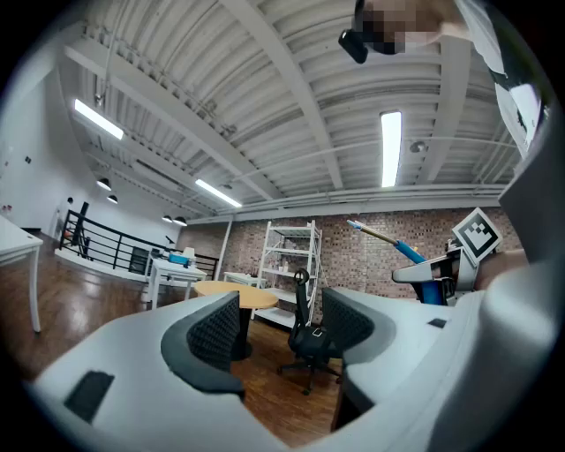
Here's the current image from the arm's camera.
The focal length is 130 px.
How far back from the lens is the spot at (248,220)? About 4.33 m.
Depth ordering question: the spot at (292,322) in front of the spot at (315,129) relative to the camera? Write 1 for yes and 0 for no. 0
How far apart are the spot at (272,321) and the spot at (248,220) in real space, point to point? About 3.03 m.
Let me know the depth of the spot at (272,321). About 2.42 m.
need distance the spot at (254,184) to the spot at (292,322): About 2.82 m.
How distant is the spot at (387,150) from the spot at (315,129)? About 0.90 m.
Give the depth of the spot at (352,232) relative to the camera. About 2.55 m.
